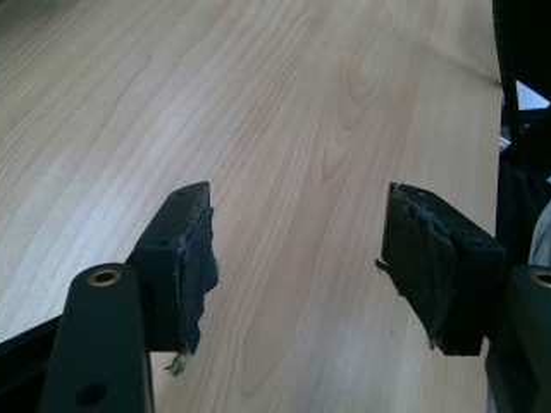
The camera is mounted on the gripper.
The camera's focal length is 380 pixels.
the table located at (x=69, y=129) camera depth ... 19 centimetres
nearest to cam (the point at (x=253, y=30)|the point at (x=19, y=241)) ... the point at (x=19, y=241)
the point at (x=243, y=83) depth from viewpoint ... 24 centimetres
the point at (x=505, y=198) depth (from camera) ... 29 centimetres
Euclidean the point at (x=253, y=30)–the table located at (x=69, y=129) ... 15 centimetres
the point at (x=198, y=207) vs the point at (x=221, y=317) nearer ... the point at (x=198, y=207)
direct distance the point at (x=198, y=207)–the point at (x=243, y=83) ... 17 centimetres
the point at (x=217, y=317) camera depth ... 17 centimetres
